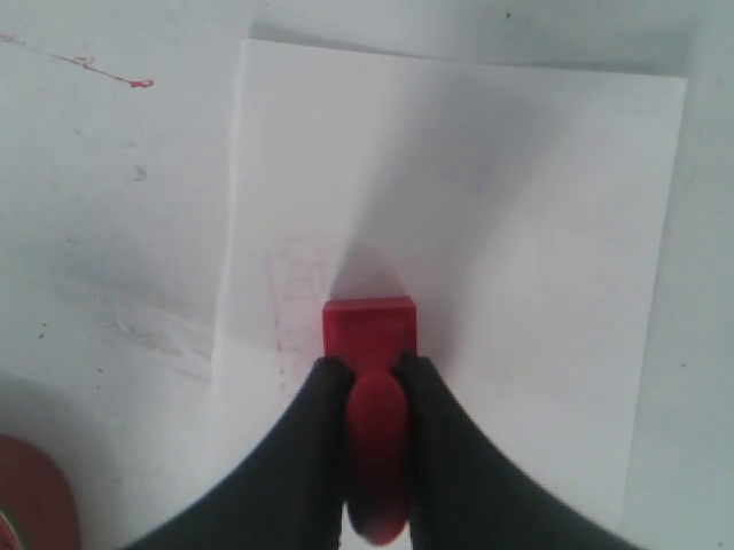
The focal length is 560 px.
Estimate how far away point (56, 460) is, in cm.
13.5
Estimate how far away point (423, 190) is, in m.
0.133
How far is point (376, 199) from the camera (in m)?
0.133
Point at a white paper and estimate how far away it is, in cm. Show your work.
Location: (496, 194)
Edge pixels: (231, 240), (651, 304)
Size in pixels = √((651 − 231)² + (304 − 240)²) = 425 px
Physical size ≈ 10.1 cm
Distance from the camera = focal length × physical size / size in pixels = 560 × 10.1 / 425 = 13.3 cm
